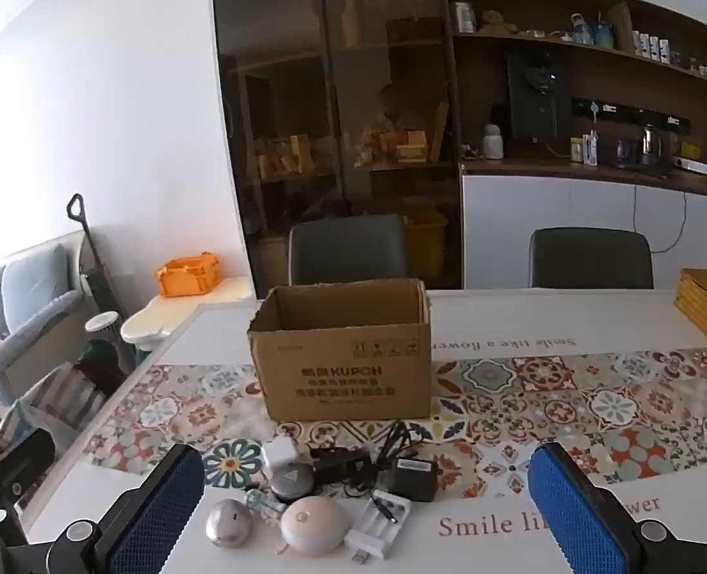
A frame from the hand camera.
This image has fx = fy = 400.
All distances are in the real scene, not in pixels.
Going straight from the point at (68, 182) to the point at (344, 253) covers 193 cm.
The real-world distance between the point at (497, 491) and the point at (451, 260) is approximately 122 cm.
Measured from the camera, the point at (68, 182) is 190 cm away.
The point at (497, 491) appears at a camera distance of 38 cm.
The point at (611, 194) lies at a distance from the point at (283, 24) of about 130 cm.
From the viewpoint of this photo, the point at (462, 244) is 136 cm away.
